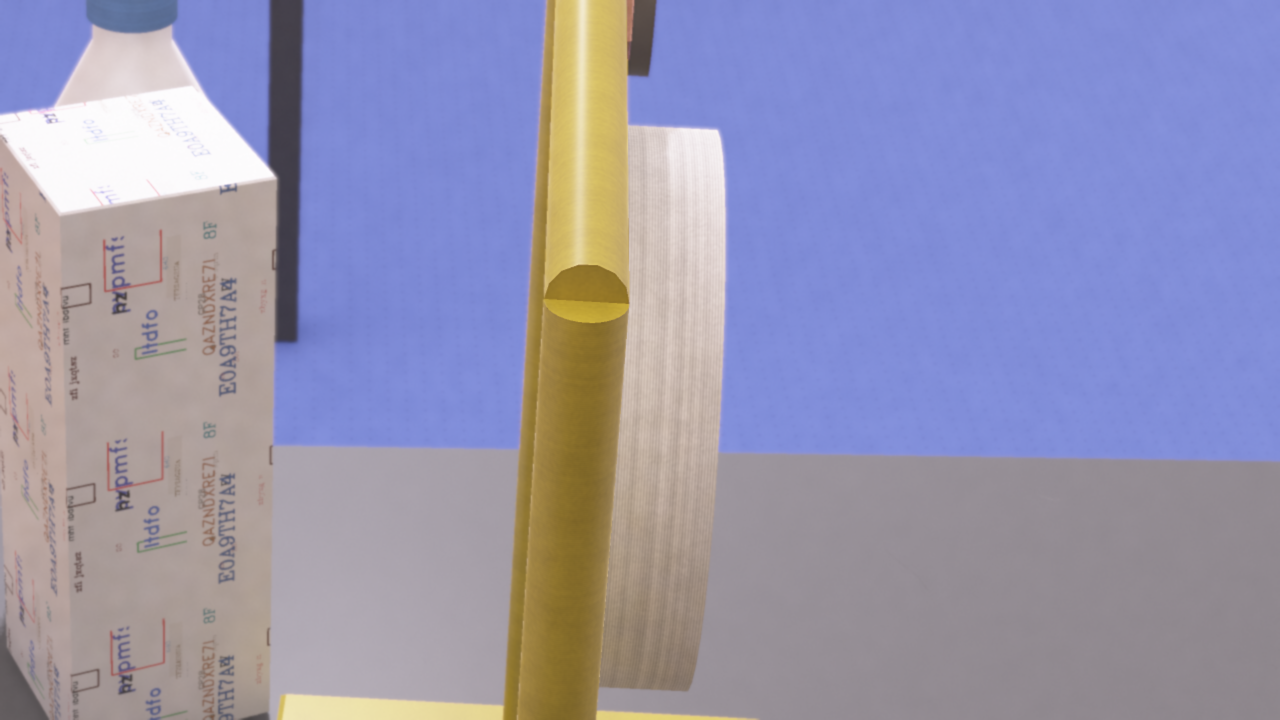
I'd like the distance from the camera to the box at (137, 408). 946 millimeters
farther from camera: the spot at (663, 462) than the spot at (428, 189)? no
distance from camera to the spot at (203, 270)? 934 millimeters
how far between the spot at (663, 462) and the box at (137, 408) 455 millimeters
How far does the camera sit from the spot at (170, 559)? 980 millimeters
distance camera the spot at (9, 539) 1021 millimeters
